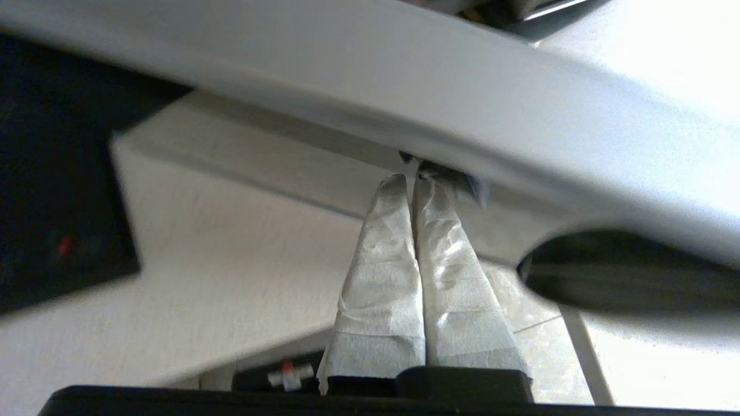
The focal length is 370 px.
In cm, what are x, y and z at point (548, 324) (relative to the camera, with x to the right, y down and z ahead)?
(18.1, 11.6, 38.2)

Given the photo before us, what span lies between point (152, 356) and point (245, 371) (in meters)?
0.090

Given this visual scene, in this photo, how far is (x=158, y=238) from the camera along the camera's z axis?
1.182 ft

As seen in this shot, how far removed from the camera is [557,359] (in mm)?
378

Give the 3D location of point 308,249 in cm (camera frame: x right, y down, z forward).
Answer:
(-6.2, 3.6, 36.1)

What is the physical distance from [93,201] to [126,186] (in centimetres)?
3.5

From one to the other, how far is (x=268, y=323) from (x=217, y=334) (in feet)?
0.163

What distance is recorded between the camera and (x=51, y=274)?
0.355 m

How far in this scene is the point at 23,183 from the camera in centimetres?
36.2

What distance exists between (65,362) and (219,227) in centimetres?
18.9

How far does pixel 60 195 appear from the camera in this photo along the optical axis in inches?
14.29

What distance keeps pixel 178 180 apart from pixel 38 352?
0.205m

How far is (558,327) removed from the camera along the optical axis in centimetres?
38.1

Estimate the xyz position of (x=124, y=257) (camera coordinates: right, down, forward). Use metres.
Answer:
(-0.239, 0.044, 0.357)

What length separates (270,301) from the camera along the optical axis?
1.165ft

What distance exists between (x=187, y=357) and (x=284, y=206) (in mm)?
168

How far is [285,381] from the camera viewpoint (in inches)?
13.71

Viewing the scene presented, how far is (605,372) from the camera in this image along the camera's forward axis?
36.5 cm
